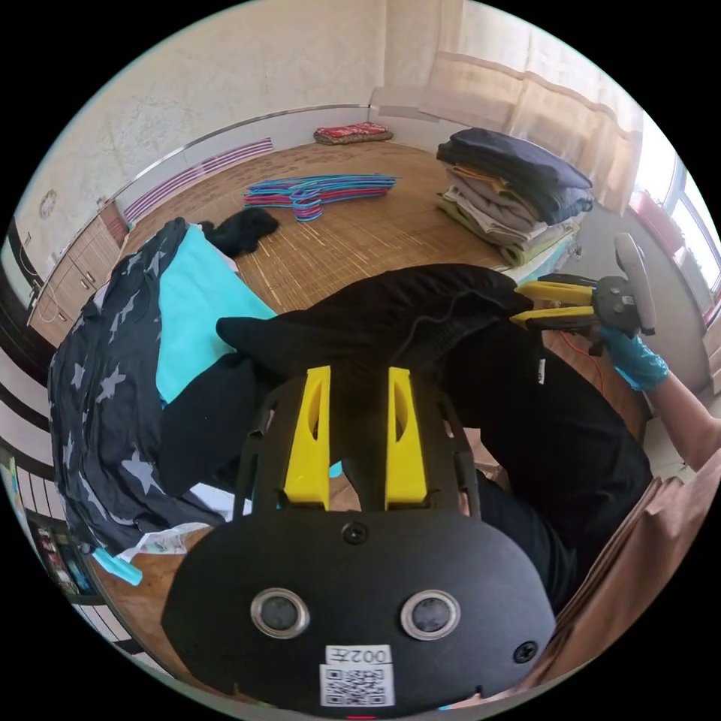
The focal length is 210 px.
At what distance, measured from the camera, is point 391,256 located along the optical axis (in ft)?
1.52

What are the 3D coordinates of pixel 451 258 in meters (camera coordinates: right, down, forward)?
(0.222, -0.272, 0.470)

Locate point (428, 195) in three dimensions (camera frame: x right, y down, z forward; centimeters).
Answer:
(27.1, -70.7, 68.8)

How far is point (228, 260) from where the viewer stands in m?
0.44

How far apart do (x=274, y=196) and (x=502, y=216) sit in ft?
2.51

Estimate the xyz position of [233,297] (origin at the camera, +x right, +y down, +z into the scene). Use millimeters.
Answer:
(-258, -136, 362)

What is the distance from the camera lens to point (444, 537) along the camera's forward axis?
4.4cm

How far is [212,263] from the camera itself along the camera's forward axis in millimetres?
368

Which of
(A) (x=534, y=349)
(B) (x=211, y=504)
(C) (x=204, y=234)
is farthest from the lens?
(C) (x=204, y=234)

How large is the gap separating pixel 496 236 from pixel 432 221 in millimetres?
208

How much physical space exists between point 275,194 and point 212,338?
0.66 meters

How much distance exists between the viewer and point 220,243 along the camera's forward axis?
0.43 meters

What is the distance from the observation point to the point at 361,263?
0.45 metres

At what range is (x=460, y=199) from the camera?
526 millimetres

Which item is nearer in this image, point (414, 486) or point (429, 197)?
point (414, 486)

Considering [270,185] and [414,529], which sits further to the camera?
[270,185]

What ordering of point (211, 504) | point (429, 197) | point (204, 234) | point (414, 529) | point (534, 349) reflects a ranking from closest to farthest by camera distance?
point (414, 529) < point (211, 504) < point (534, 349) < point (204, 234) < point (429, 197)

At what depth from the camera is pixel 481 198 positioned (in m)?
0.46

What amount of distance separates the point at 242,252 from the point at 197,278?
20.2 centimetres

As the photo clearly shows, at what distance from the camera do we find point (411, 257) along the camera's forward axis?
1.518 ft

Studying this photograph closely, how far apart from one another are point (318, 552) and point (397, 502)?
0.097 feet

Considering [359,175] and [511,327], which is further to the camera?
[359,175]

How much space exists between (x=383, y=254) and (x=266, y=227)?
35.4cm
